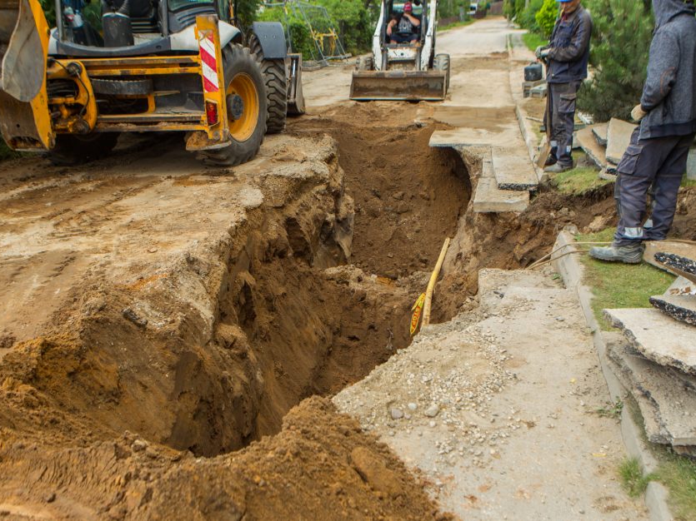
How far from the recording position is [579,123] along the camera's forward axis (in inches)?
336

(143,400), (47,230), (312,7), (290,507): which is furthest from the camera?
(312,7)

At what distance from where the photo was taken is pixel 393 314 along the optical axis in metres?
6.37

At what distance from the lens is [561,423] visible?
303 cm

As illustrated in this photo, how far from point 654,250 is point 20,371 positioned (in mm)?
4408

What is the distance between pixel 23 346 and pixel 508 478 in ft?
8.40

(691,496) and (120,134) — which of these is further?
(120,134)

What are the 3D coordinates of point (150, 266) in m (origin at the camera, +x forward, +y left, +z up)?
(4.04, 1.41, -0.04)

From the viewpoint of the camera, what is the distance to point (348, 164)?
9129 mm

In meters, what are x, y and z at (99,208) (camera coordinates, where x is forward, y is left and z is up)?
(5.45, 2.40, 0.50)

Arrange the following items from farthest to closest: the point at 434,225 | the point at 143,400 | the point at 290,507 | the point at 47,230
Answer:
the point at 434,225, the point at 47,230, the point at 143,400, the point at 290,507

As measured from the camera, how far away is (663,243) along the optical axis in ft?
15.0

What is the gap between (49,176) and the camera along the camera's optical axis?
671 centimetres

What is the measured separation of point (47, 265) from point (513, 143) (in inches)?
267

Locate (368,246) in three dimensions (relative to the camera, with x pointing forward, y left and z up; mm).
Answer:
(8481, -308, 204)

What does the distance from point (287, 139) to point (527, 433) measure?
6528 mm

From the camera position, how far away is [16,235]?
4727 mm

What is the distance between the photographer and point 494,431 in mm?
2978

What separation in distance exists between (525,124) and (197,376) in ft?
24.8

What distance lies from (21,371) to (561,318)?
3321 millimetres

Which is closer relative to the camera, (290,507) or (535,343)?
(290,507)

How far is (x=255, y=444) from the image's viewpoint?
2666mm

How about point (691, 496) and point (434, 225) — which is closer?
point (691, 496)
